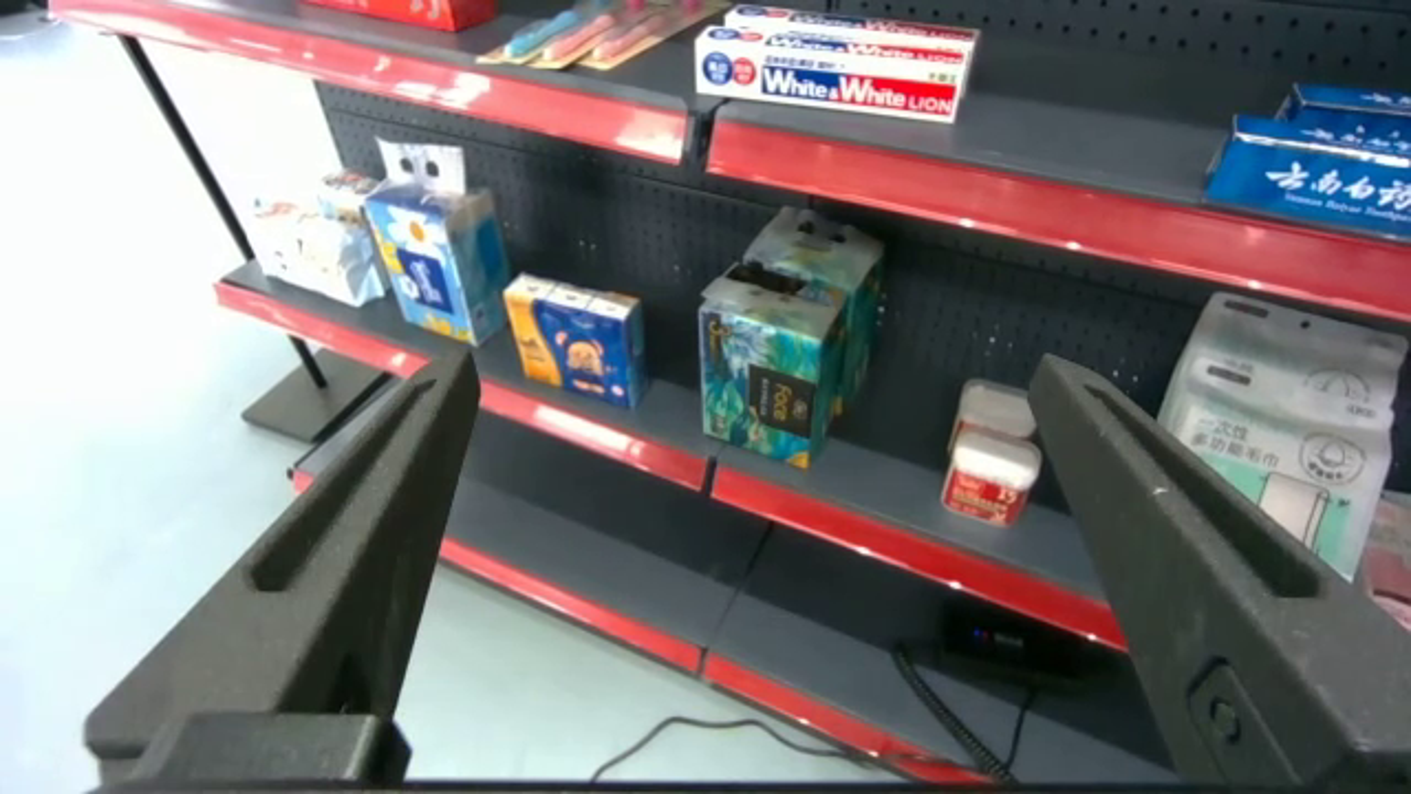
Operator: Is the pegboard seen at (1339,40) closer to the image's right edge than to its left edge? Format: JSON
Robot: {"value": "yes"}
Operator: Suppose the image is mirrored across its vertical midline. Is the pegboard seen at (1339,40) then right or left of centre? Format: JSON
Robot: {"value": "left"}
